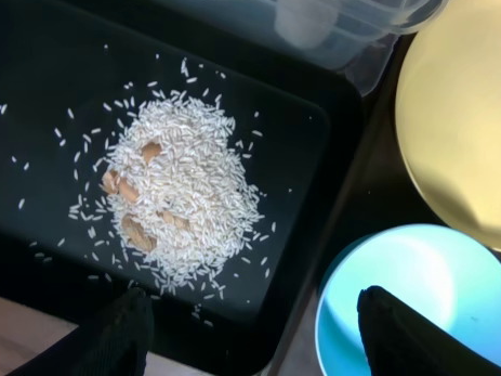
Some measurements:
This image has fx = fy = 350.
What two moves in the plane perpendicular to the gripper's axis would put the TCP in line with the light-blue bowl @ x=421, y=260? 116 millimetres right, 82 millimetres down
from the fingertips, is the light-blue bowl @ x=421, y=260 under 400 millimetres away yep
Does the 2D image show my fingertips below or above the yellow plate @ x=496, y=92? below
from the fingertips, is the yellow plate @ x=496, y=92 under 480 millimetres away yep
